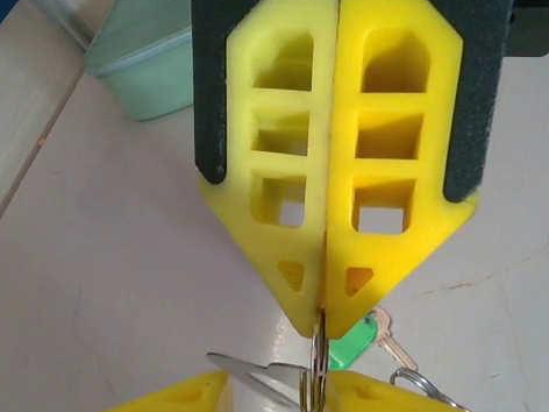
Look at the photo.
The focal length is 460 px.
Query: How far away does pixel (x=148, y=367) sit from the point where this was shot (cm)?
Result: 37 cm
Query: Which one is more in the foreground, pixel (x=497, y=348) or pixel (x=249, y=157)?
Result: pixel (x=249, y=157)
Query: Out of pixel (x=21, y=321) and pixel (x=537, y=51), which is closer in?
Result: pixel (x=537, y=51)
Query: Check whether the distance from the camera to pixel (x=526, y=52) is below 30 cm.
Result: yes
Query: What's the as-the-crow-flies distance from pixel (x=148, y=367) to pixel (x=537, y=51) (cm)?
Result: 35 cm
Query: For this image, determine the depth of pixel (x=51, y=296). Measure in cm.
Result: 48 cm
